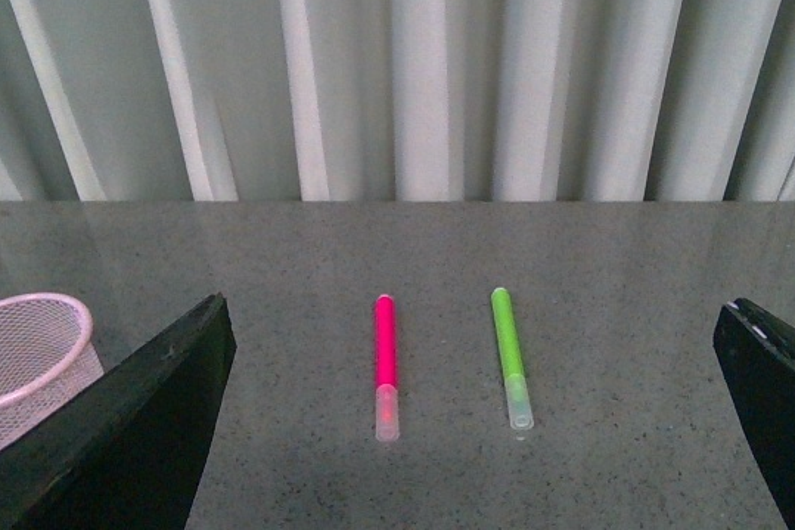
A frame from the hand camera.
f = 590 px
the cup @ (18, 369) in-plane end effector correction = left by 25.9 centimetres; down by 21.5 centimetres
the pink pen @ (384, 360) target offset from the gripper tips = left by 3.3 centimetres; down by 26.2 centimetres; forward by 23.4 centimetres
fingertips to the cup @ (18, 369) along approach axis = 18.1 centimetres
